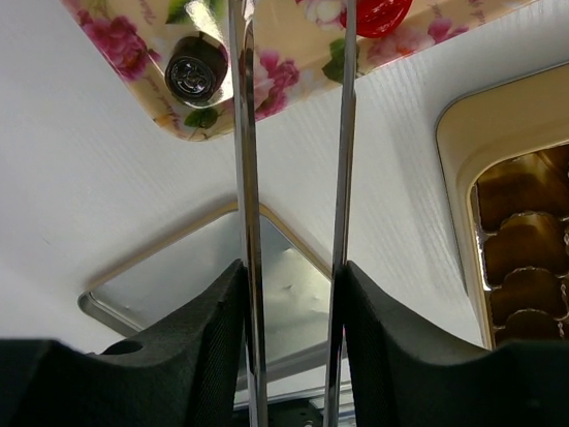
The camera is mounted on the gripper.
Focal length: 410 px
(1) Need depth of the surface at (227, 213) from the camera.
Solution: about 0.260 meters
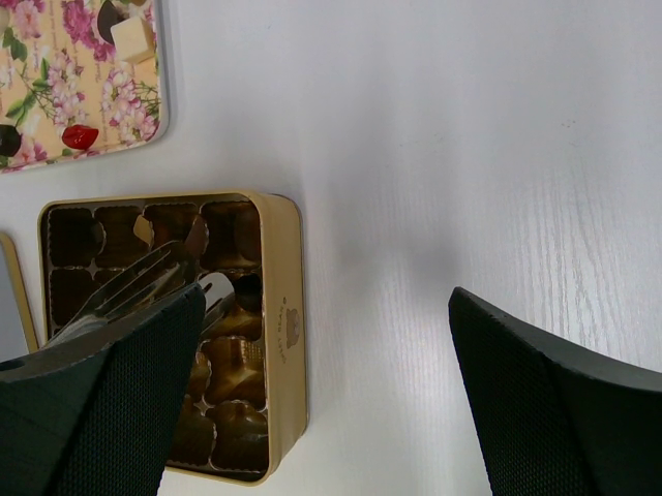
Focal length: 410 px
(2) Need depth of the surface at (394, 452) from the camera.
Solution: about 0.273 meters
